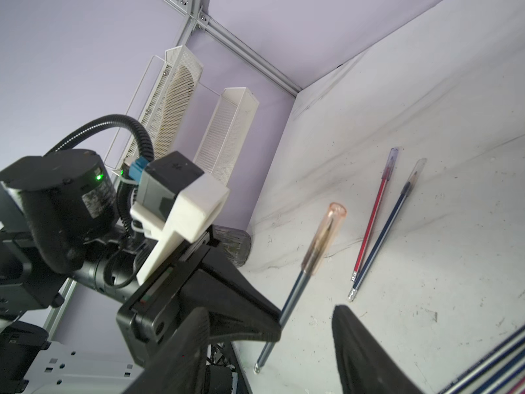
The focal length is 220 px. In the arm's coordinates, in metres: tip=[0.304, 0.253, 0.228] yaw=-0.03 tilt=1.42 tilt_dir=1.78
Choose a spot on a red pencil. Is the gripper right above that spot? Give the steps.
Red pencil: pixel (390, 162)
Spot straight below the gripper: (491, 381)
Offset right in the image ~ 0.026 m (as if seen from straight overhead; perspective puts the point's pixel left of the landing spot)
Offset up in the image ~ 0.237 m
Image right, in the arm's axes = (cos(yaw), sin(yaw)) = (cos(-0.03), sin(-0.03)) = (1.000, -0.030)
Image up, in the arm's axes = (-sin(yaw), cos(yaw)) = (0.030, 1.000)
Move = offset right * image right + offset up * image up = 0.026 * (1.000, -0.030) + 0.237 * (0.030, 1.000) = (0.033, 0.236) m
Target = tip + move = (0.304, 0.253) + (0.033, 0.236) = (0.337, 0.489) m
Distance to move = sqrt(0.033**2 + 0.236**2) = 0.238 m
Lined up (within 0.02 m)? 0.238 >= 0.02, so no
